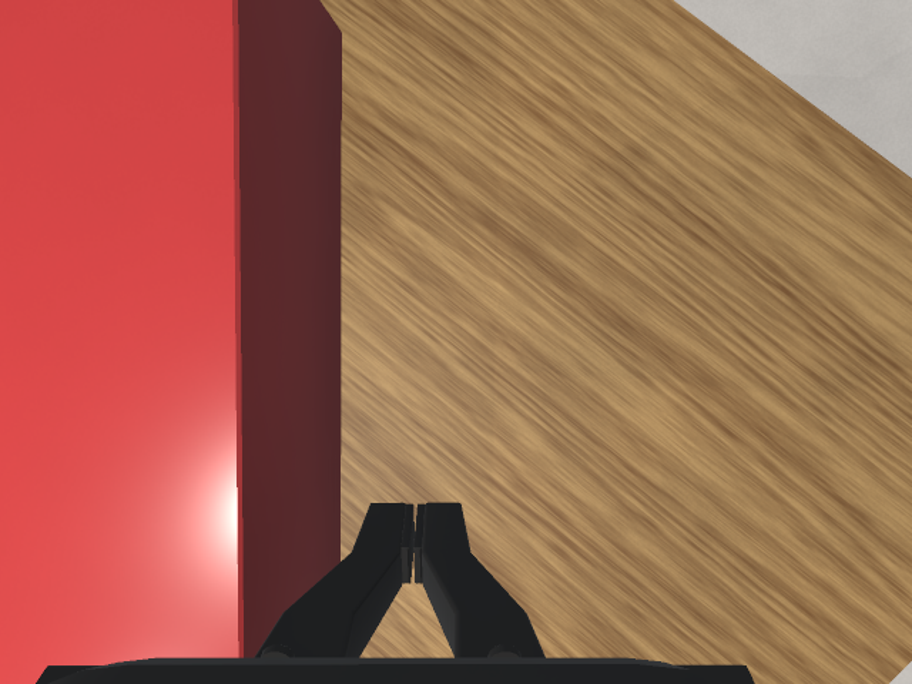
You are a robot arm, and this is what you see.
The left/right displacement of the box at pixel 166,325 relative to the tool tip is 5.1 cm to the left.
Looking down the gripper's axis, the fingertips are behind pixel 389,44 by 9.2 cm.
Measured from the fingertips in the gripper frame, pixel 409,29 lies 0.5 cm to the left, 11.0 cm up and 9.3 cm forward.
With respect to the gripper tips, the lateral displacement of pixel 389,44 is 1.1 cm to the left.
